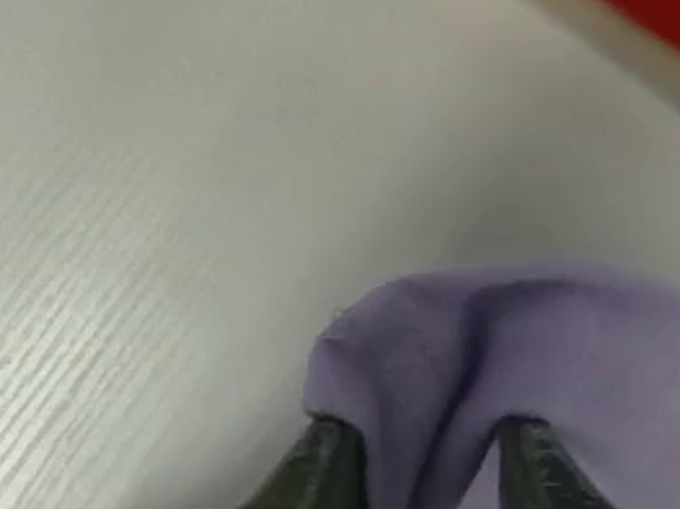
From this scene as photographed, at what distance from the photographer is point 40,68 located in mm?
279

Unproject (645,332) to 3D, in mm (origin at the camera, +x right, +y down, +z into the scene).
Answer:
(70, 18, 251)

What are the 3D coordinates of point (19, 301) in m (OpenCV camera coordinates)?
(-0.076, 0.012, 0.277)

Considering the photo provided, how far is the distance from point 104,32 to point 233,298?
7.2 centimetres

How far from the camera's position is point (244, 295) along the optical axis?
281mm

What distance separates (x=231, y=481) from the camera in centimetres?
27.9

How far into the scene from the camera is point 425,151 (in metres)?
0.285

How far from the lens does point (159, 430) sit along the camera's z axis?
27.8 cm

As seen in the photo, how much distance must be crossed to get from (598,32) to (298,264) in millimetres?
97

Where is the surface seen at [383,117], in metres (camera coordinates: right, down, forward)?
(0.012, -0.034, 0.285)

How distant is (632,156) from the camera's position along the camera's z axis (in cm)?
29.0

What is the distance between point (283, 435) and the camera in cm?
28.1

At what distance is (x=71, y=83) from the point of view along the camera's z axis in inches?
10.99

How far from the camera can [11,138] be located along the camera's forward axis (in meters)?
0.278
